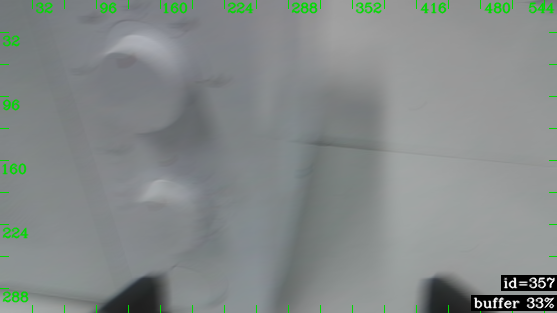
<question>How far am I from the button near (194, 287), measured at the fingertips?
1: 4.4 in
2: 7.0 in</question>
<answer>2</answer>
